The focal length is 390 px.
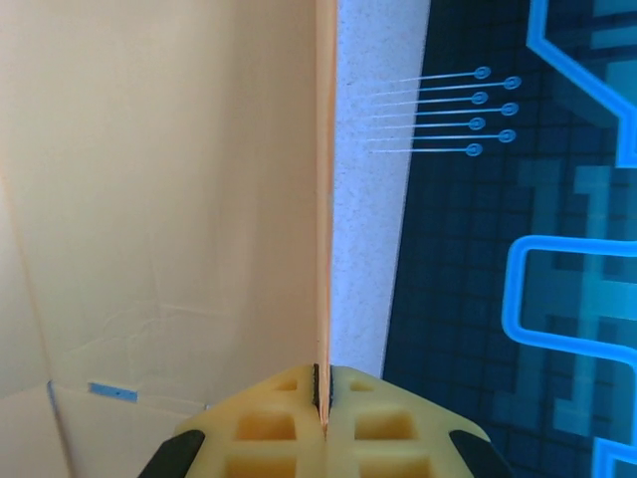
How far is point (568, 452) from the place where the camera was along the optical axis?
1.424ft

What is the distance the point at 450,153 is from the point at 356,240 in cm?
22.5

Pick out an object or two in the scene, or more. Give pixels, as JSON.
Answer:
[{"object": "card", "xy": [325, 219]}]

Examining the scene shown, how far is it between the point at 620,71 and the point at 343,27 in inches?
14.24

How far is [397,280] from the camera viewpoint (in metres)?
0.543

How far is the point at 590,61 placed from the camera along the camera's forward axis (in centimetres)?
47.8

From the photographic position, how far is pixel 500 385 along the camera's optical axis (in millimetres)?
472

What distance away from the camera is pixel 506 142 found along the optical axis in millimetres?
507

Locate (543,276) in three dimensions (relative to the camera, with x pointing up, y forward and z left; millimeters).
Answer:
(-40, 468, -271)

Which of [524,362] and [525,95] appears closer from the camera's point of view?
[524,362]

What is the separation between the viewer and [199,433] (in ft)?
0.203

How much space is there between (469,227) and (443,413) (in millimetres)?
481

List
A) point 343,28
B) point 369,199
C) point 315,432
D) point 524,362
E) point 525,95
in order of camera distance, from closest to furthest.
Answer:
point 315,432, point 343,28, point 369,199, point 524,362, point 525,95

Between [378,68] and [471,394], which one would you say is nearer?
[378,68]

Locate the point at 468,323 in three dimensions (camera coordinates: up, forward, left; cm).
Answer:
(-10.3, 49.8, -19.0)

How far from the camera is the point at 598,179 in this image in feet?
1.500

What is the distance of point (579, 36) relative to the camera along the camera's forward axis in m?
0.488

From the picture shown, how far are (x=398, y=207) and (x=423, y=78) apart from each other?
20.2cm
